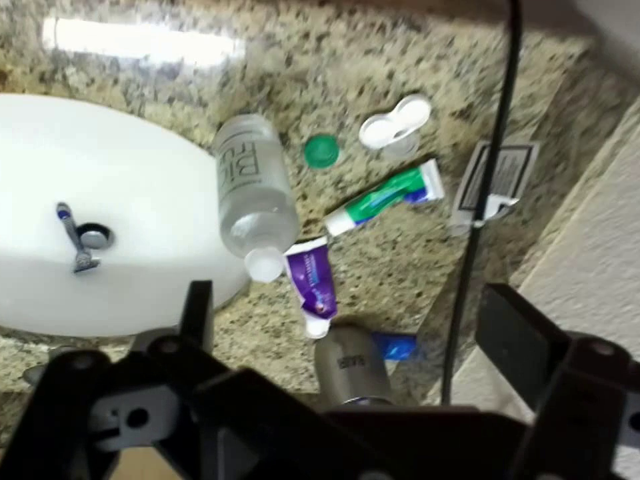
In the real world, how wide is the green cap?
34 mm
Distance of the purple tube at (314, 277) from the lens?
524 mm
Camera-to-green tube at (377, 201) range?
468 mm
